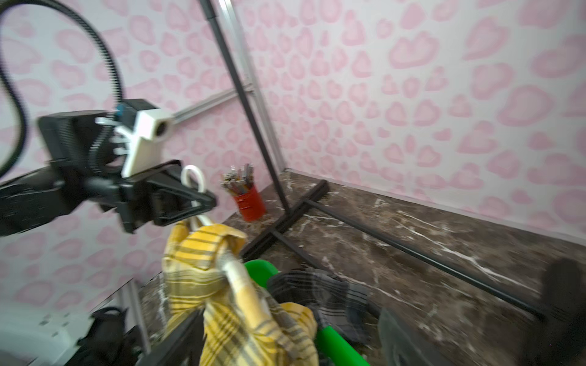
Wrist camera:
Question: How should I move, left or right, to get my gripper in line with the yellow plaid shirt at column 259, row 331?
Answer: left

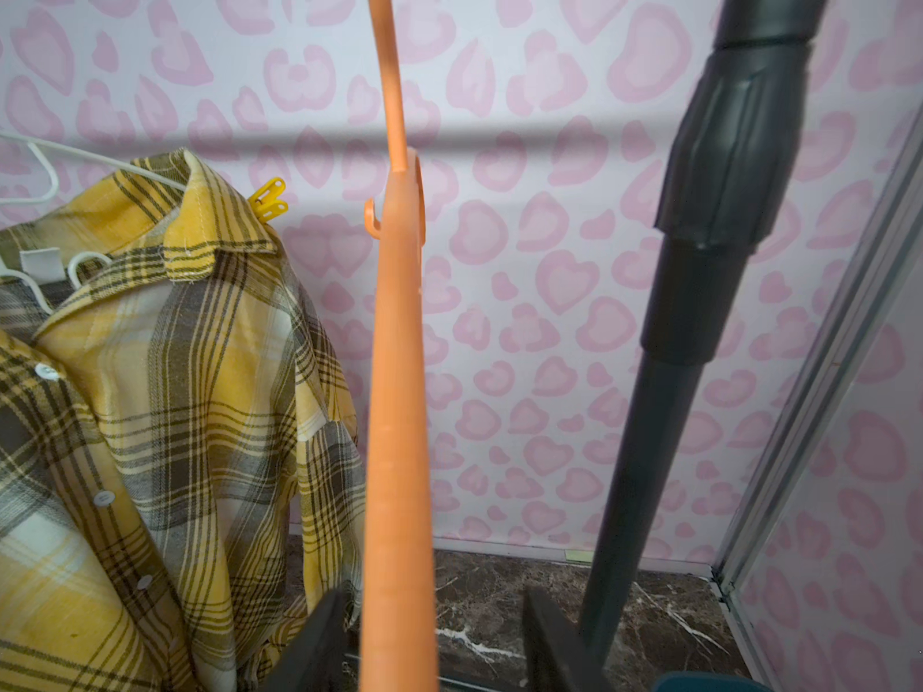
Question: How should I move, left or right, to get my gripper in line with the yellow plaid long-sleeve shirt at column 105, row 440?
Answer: left

